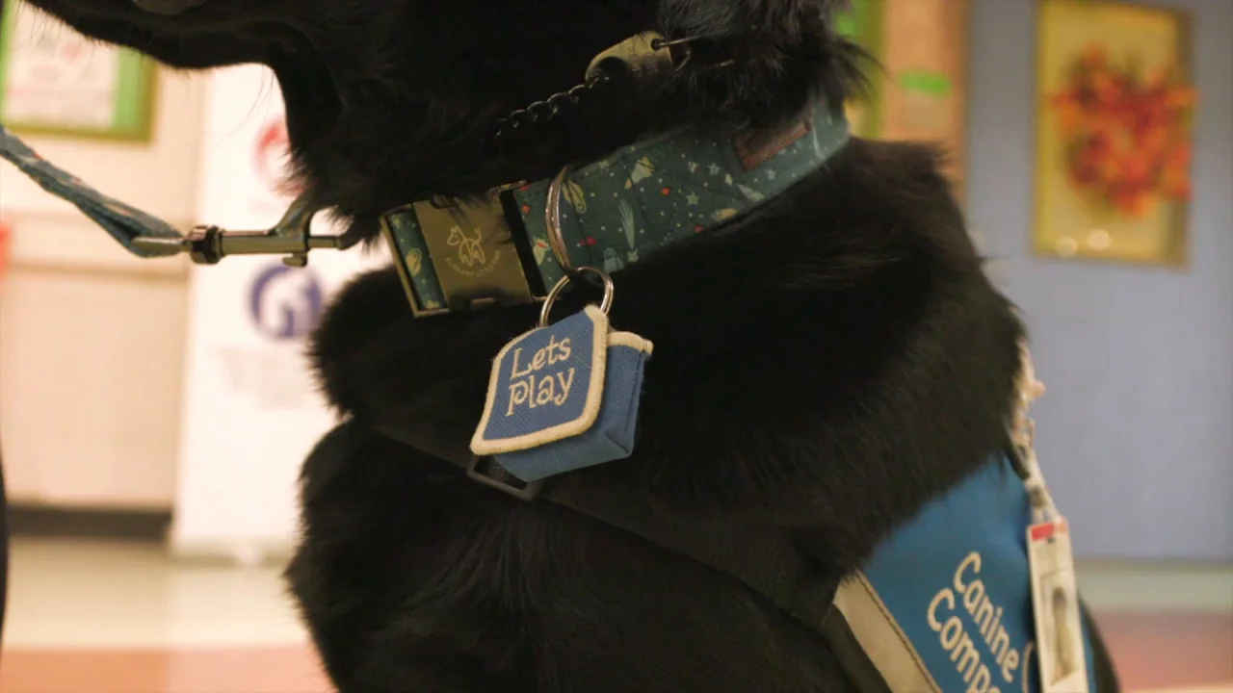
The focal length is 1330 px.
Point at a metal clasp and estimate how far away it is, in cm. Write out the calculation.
Position in the image: (249, 241)
Endpoints: (136, 245), (338, 236)
Span in pixels = sqrt((338 - 136)^2 + (245 - 236)^2) = 202 px
Real span: about 7.7 cm
Depth = focal length * real span / span in pixels = 1330 * 7.7 / 202 = 50.7 cm
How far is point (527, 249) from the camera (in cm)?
44.0
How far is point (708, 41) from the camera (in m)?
0.422
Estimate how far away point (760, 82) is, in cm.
43.6
